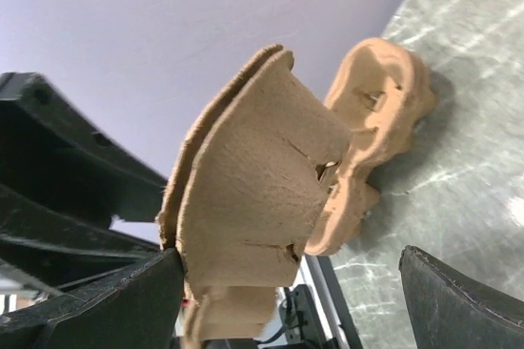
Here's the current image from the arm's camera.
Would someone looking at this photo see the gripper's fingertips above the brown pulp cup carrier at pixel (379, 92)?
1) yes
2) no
2
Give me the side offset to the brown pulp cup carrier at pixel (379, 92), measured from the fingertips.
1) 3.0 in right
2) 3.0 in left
1
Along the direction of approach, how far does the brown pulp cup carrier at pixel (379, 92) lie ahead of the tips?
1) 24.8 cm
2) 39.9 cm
1
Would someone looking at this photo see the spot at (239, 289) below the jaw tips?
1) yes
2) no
1
